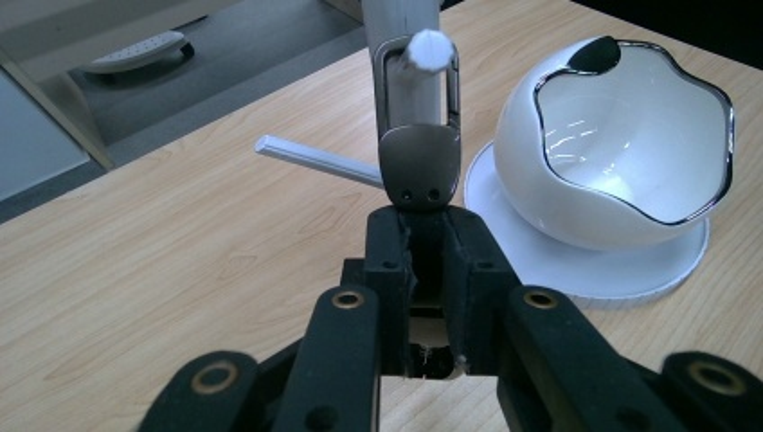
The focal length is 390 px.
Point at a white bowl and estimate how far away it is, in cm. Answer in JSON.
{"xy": [616, 130], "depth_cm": 28.0}
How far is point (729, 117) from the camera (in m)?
0.229
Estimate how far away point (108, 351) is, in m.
0.269
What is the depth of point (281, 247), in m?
0.306
